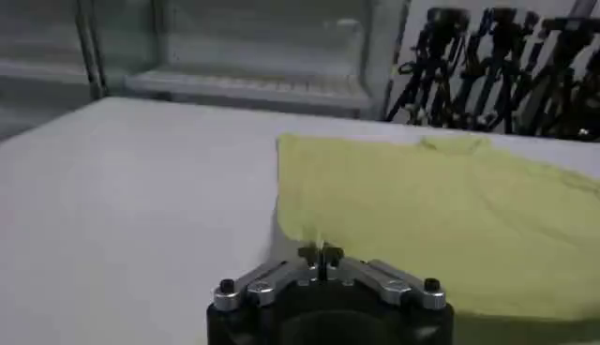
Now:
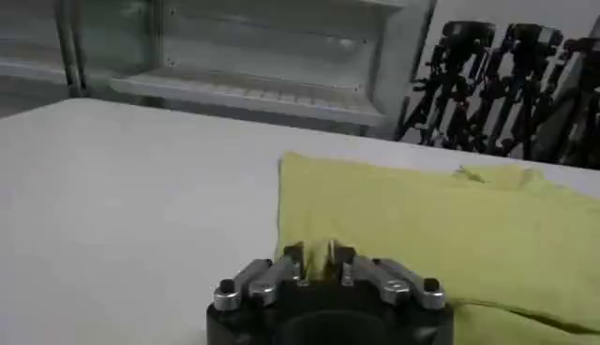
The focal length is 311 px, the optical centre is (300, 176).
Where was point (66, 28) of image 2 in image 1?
[86, 34]
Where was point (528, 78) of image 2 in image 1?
[506, 57]
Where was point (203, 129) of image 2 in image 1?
[215, 118]
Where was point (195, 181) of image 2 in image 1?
[215, 156]
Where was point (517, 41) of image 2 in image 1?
[495, 23]
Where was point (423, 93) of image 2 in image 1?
[410, 76]
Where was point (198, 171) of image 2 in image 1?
[216, 149]
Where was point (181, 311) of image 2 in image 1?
[218, 229]
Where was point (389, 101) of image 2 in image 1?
[377, 85]
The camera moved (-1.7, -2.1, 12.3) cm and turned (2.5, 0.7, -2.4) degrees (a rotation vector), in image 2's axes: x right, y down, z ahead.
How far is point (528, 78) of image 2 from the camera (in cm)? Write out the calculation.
Same point in image 1: (506, 57)
Lens distortion: small
Corrected for the turn = (506, 57) rotated by (-2.5, -0.7, 2.4) degrees = (502, 82)
Disparity in x = 502 - 528 = -26 px
Pixels from centre = 502 - 300 = 202 px
Depth = (focal length * move right - pixels from centre * move ahead) / disparity = (311 * (-1.7) - 202 * 12.3) / (-26) = (-528.7 - 2484.6) / (-26) = -3013.3 / (-26) = 115.9 cm
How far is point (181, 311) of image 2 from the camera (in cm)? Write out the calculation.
Same point in image 1: (218, 229)
Lens distortion: small
Corrected for the turn = (218, 229) rotated by (-2.5, -0.7, 2.4) degrees = (211, 240)
Disparity in y = 240 - 311 = -71 px
Pixels from centre = 240 - 176 = 64 px
Depth = (focal length * move down - pixels from centre * move ahead) / disparity = (311 * (-2.1) - 64 * 12.3) / (-71) = (-653.1 - 787.2) / (-71) = -1440.3 / (-71) = 20.3 cm
